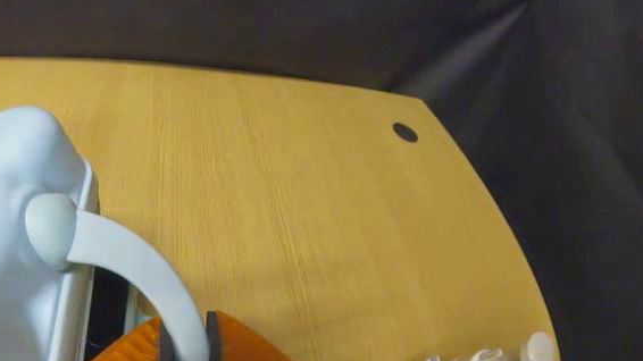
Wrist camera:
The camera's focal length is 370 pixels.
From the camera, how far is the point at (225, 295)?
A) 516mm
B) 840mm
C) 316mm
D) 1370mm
C) 316mm
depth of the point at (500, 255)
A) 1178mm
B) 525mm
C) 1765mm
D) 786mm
B) 525mm
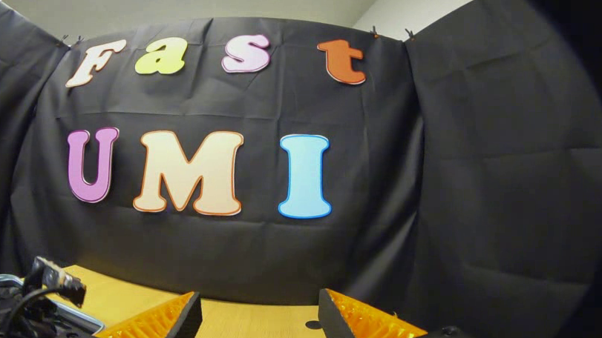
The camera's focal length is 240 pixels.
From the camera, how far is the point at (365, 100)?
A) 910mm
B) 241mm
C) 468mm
A) 910mm
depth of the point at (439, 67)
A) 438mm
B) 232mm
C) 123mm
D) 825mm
D) 825mm
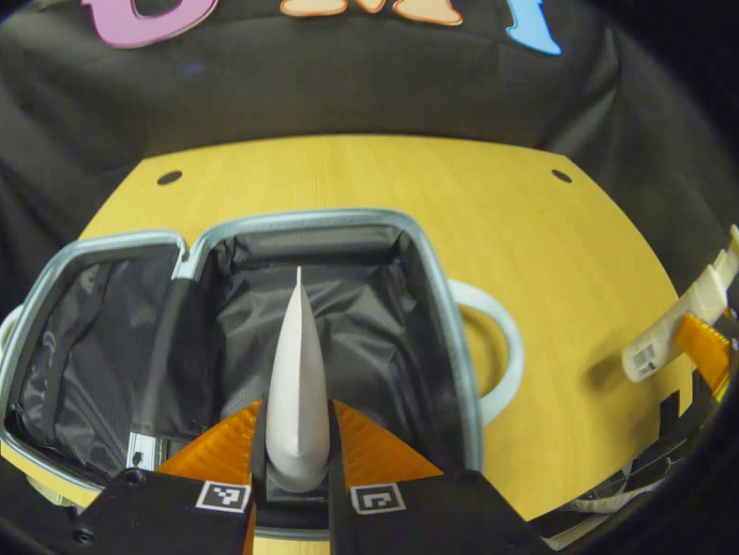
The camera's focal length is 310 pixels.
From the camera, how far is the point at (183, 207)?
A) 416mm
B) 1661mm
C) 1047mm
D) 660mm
A) 416mm
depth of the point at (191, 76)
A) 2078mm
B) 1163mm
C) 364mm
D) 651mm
C) 364mm
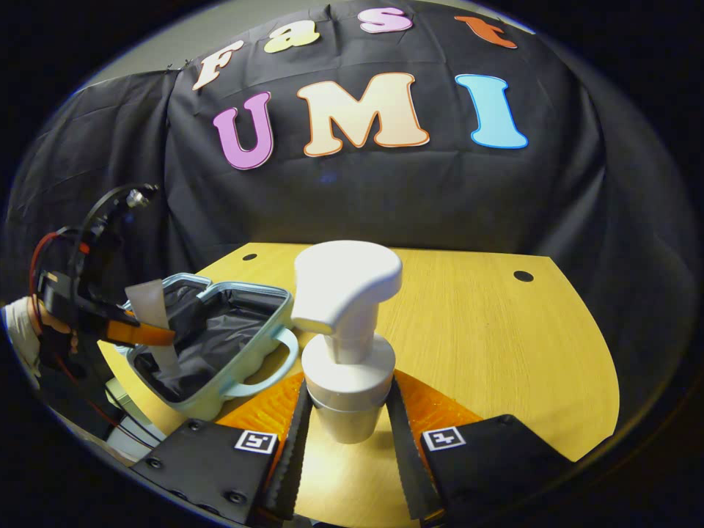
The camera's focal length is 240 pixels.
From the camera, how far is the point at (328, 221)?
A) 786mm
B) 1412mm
A) 786mm
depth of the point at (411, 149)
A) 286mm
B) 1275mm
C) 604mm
C) 604mm
